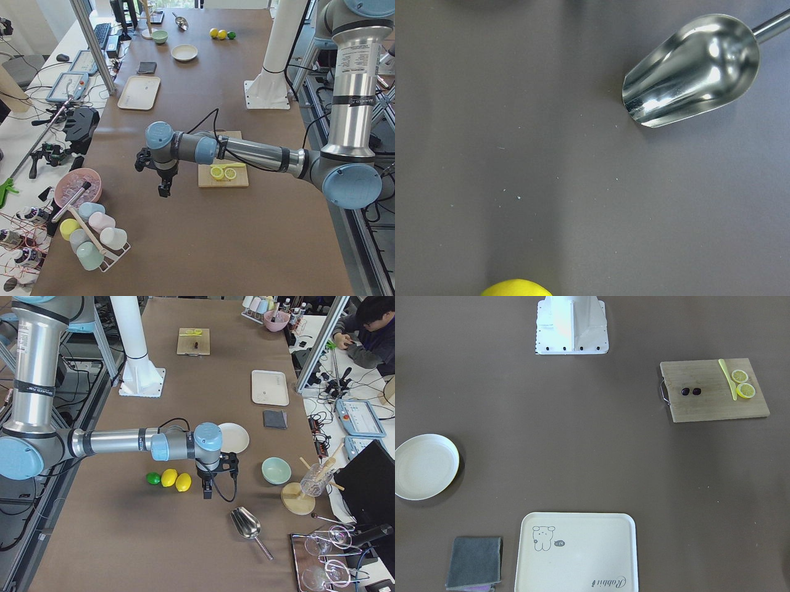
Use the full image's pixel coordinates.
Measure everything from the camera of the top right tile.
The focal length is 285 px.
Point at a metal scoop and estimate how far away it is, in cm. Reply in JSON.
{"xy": [691, 68], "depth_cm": 31.6}
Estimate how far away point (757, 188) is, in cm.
34.2
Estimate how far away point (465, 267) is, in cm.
33.7
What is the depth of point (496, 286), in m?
0.316
